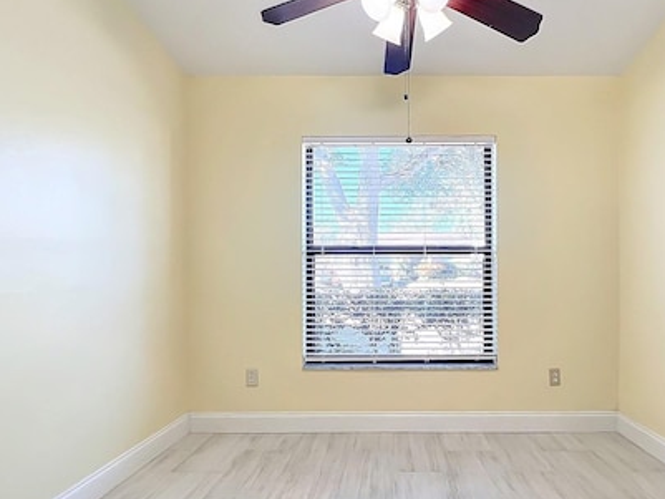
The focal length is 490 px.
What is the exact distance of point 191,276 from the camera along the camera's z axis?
3.41m

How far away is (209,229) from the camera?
135 inches

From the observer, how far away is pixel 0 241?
1.90 m

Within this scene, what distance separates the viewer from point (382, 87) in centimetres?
333

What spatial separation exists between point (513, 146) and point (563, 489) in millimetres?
2126

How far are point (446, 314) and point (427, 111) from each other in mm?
1373

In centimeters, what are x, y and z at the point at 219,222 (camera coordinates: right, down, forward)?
(-73, -17, 342)

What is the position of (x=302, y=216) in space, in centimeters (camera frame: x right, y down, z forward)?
(-18, -21, 336)

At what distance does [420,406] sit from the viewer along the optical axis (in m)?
3.16

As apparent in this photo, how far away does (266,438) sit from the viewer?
3.16 meters

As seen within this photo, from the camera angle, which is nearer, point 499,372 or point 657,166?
point 657,166

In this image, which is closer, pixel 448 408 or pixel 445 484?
pixel 445 484

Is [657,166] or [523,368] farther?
[523,368]

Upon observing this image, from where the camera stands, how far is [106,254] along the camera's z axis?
2.56m

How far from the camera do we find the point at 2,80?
194 cm

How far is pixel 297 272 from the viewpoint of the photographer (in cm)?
333

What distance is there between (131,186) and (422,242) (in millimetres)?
1766

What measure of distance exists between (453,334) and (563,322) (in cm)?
74

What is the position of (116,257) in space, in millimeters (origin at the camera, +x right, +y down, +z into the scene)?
(-1072, 52, 2641)

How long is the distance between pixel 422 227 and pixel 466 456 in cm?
148

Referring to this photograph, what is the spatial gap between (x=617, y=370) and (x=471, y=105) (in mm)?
2038
